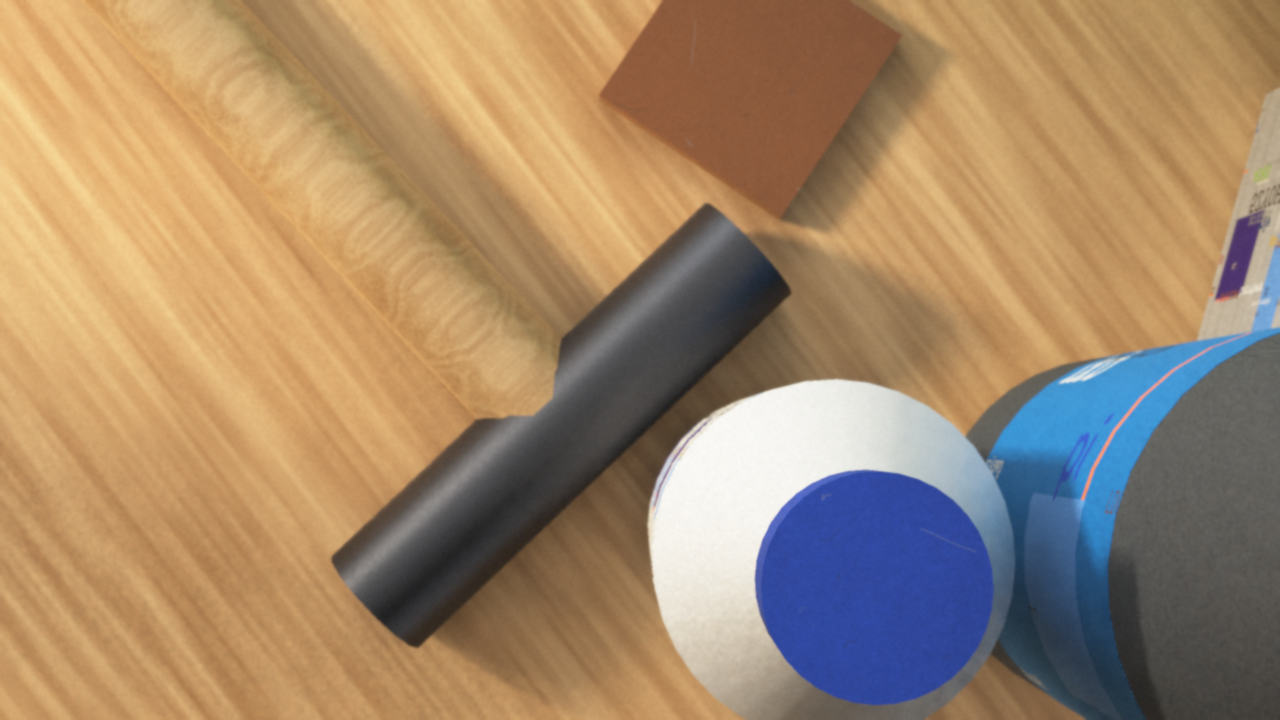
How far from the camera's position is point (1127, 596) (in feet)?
0.84

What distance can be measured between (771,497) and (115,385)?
201 millimetres

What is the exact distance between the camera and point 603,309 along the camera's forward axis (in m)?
0.40

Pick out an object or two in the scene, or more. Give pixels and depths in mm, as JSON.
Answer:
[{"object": "bottle", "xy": [830, 554], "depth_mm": 243}, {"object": "tile", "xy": [750, 85], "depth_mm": 413}]

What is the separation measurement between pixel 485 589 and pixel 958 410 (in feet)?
0.37

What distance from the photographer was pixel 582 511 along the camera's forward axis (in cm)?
41.6

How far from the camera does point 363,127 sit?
0.42 m

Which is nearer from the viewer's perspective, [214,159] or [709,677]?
[709,677]

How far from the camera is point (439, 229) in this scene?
398 millimetres

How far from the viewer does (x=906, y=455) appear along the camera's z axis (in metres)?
0.28

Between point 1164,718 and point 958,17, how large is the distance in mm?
210

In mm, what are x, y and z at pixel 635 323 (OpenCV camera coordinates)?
(-1, -8, 392)

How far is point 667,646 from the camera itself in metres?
0.41

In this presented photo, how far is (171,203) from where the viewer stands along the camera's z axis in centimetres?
41.9

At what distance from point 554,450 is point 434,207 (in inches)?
2.33

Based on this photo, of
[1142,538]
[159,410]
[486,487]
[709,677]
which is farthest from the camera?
[159,410]

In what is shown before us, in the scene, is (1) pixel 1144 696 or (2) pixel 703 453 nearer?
(1) pixel 1144 696

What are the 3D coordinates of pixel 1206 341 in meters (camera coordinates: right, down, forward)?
(0.093, -0.003, 0.308)
